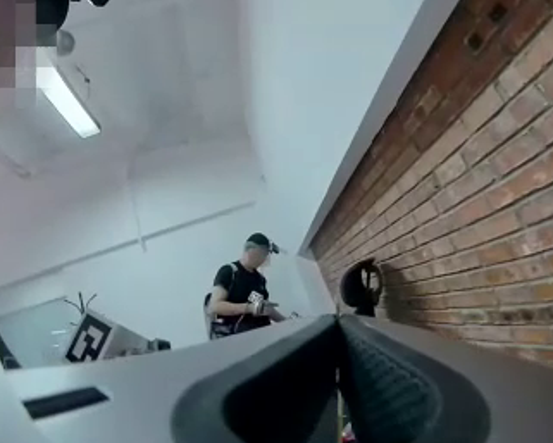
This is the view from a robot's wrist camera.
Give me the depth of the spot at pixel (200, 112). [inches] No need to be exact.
Approximately 107 inches

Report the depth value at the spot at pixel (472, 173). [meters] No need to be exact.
Approximately 0.48 meters

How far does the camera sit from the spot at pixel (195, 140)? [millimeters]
Approximately 3086 millimeters

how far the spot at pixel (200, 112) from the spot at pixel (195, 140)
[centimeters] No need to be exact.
Approximately 44 centimeters

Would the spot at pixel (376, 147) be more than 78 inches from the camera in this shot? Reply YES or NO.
NO

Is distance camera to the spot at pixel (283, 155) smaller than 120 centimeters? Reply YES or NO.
NO

